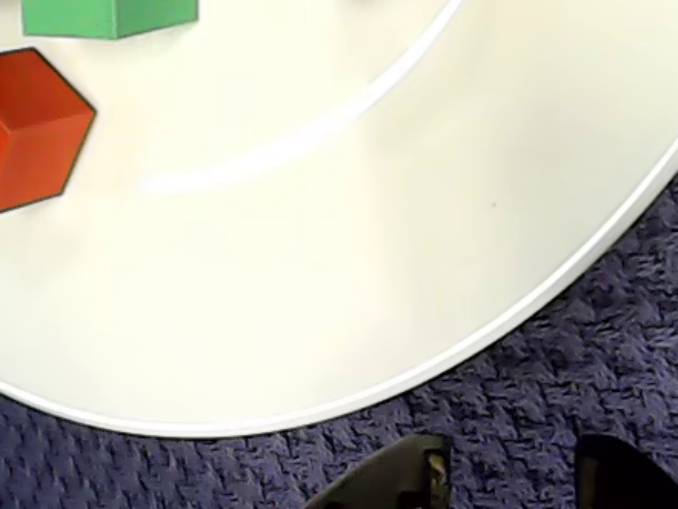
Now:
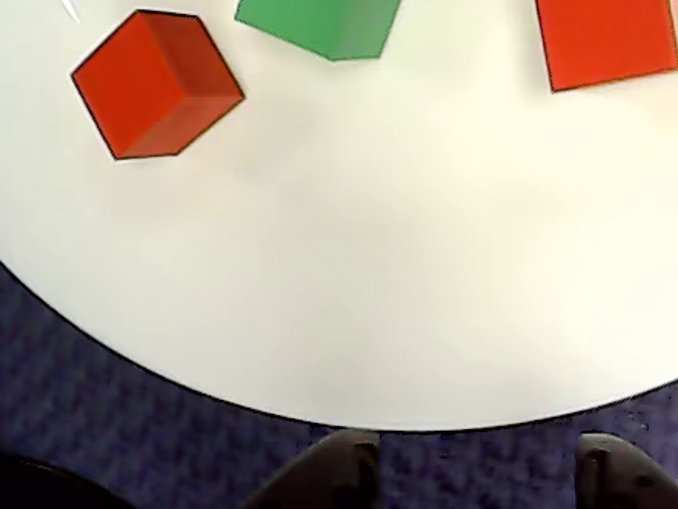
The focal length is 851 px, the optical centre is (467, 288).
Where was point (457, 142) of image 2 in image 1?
[295, 68]
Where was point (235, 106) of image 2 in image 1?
[93, 123]
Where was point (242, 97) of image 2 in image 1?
[93, 111]
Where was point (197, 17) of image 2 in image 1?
[32, 48]
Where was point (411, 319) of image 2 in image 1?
[303, 288]
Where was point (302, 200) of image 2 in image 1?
[175, 195]
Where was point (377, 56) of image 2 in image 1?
[195, 16]
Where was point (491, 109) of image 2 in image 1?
[317, 18]
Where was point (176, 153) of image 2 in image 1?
[56, 192]
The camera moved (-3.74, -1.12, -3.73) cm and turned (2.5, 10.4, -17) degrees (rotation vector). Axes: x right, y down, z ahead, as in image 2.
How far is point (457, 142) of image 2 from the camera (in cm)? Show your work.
Match in image 1: (295, 68)
Lens distortion: too large to triangulate
Depth by eye ≈ 16.1 cm
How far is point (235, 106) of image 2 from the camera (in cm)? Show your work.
Match in image 1: (93, 123)
Lens distortion: too large to triangulate
Depth by eye ≈ 17.4 cm
